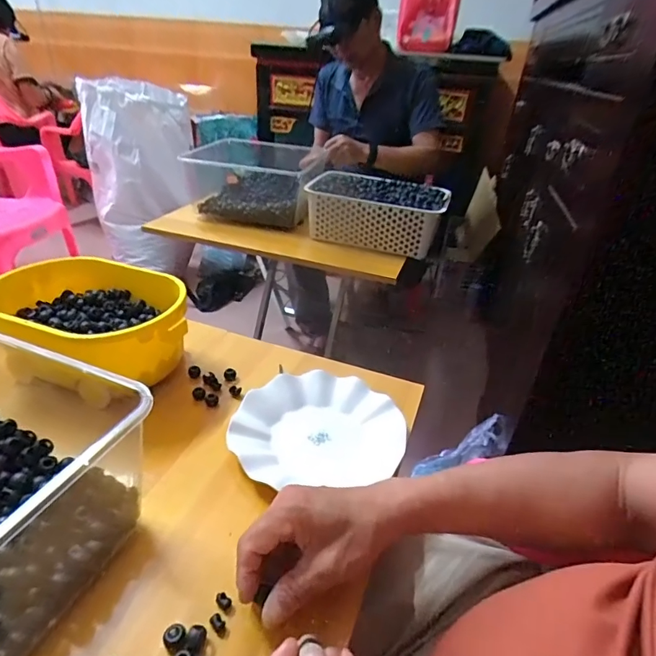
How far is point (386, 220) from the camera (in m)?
0.99
